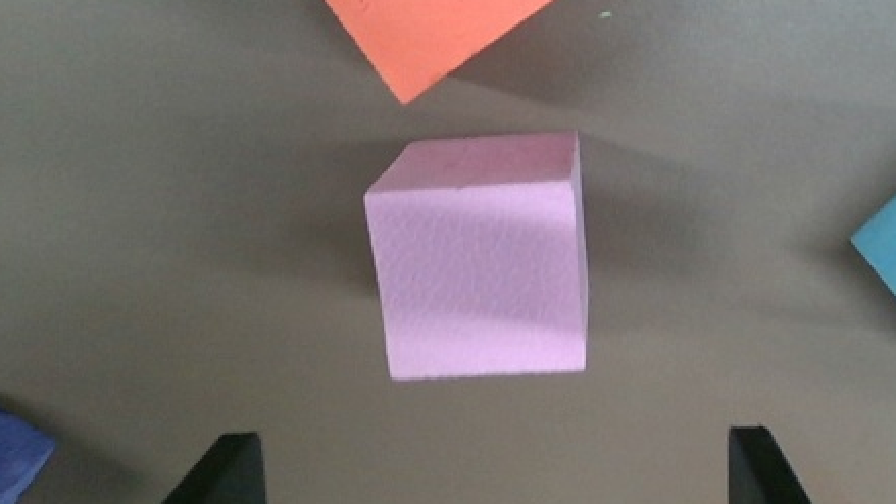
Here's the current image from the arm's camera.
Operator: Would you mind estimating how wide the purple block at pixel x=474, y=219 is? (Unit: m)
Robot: Roughly 0.060m.
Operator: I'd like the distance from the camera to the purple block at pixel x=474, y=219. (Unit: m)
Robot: Roughly 0.221m.
